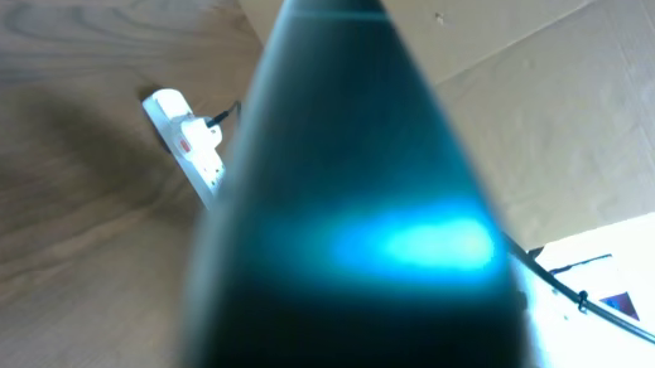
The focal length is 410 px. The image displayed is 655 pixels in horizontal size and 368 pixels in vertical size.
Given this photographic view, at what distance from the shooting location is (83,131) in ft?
1.511

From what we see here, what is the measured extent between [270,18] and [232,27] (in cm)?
9.8

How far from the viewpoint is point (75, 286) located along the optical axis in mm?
390

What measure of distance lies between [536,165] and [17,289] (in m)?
0.839

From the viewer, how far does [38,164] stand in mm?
403

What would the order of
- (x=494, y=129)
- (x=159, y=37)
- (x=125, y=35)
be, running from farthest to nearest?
(x=494, y=129), (x=159, y=37), (x=125, y=35)

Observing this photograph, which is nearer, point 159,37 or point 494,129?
point 159,37

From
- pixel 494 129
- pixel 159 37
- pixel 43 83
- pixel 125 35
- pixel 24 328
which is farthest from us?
pixel 494 129

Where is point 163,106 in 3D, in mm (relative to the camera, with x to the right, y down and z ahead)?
(-220, -104, 542)

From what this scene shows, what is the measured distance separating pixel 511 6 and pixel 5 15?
762 mm

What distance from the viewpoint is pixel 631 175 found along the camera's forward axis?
2.503ft

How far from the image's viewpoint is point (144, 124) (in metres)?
0.542

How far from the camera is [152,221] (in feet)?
1.616

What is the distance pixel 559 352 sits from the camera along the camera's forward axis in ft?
0.906

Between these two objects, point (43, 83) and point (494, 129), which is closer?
point (43, 83)

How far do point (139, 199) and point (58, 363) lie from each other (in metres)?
0.195

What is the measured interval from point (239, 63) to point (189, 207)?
0.376m

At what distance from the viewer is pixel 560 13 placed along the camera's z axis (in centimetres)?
71.5

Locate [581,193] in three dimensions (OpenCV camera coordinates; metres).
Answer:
(0.493, 0.018, 0.805)

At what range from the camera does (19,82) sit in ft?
1.372

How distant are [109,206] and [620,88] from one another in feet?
2.714

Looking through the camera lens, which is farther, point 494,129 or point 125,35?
point 494,129

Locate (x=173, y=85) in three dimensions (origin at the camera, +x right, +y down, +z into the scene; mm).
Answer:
(-237, -152, 620)
